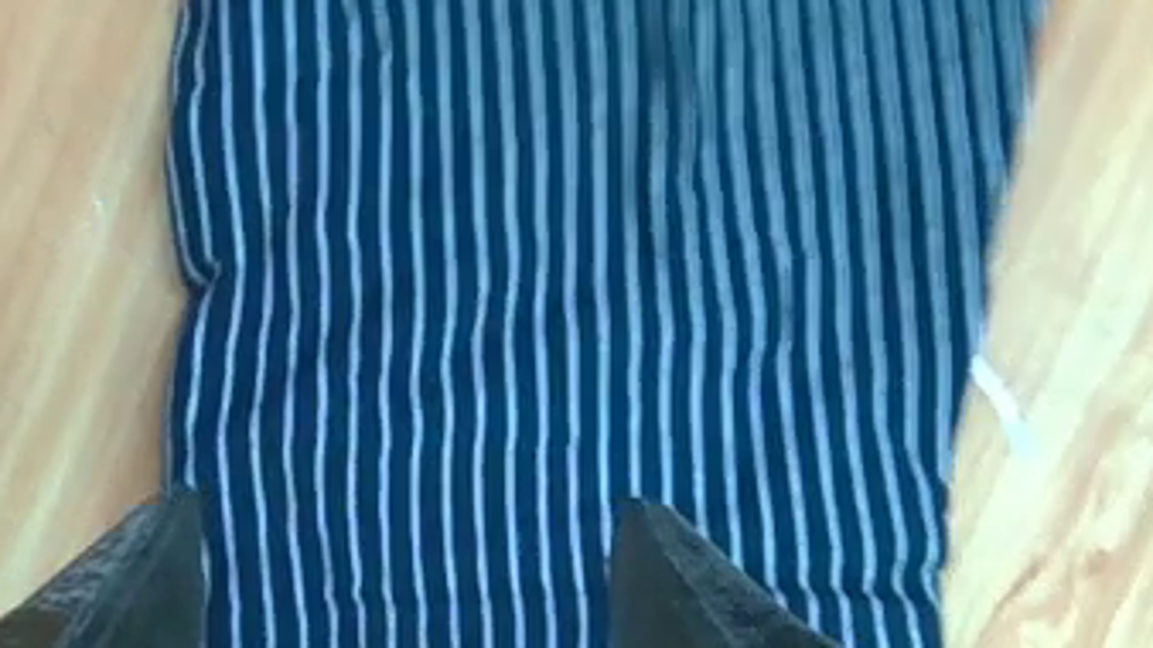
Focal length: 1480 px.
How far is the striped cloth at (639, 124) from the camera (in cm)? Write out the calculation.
Actual span ≈ 17.5 cm
Endpoints: (175, 124), (1018, 124)
Span in pixels = 1018 − 175 = 843 px
Distance from the camera = focal length × actual span / span in pixels = 1480 × 17.5 / 843 = 30.7 cm
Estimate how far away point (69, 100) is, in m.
0.306
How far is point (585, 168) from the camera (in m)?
0.305
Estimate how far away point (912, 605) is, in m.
0.301
